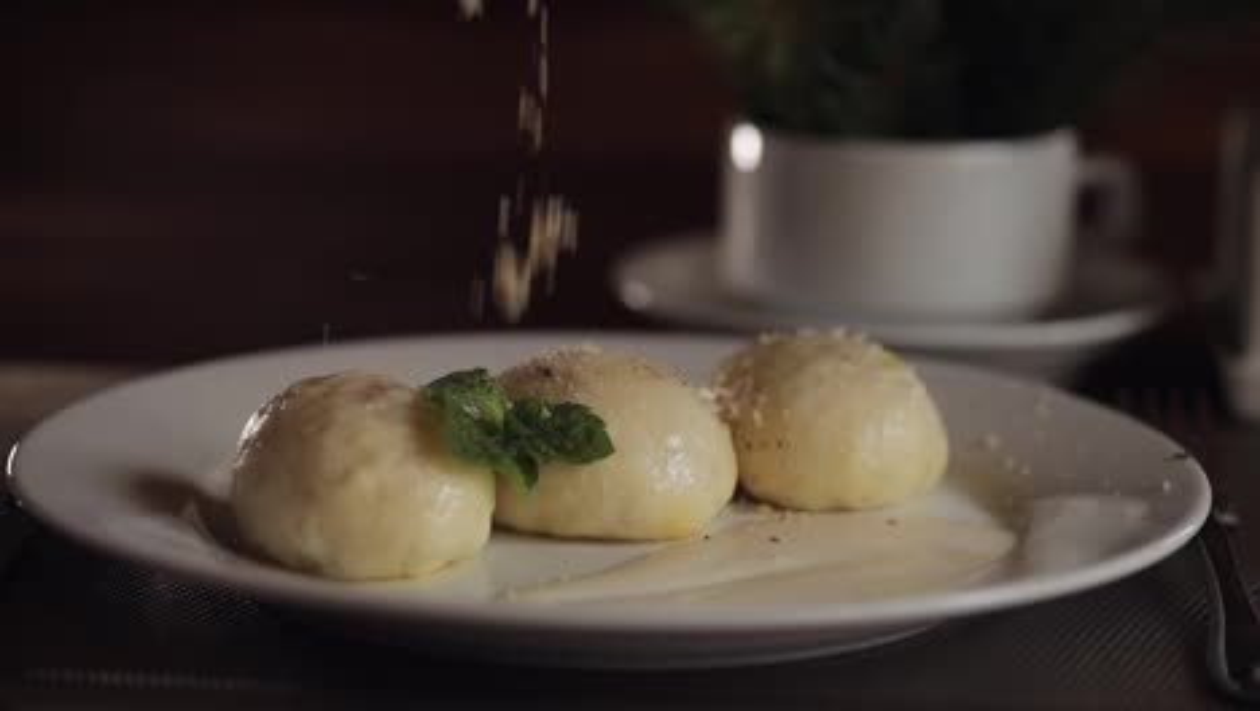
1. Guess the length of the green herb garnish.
3.8 centimetres
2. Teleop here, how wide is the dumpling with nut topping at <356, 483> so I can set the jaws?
5.0 centimetres
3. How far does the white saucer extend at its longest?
16.0 centimetres
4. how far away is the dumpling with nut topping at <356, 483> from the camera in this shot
63.5 centimetres
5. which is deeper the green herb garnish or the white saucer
the white saucer
